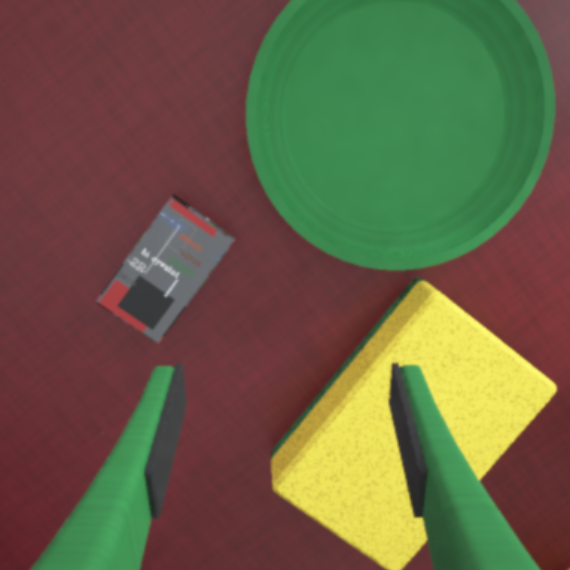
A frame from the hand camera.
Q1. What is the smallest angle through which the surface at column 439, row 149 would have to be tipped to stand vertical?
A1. approx. 90°

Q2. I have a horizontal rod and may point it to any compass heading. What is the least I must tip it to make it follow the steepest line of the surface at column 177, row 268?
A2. approx. 0°

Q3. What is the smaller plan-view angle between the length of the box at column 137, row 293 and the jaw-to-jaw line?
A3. approx. 53°

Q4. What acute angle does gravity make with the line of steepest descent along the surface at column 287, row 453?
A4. approx. 0°

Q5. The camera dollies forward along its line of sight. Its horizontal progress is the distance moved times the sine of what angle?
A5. approx. 14°

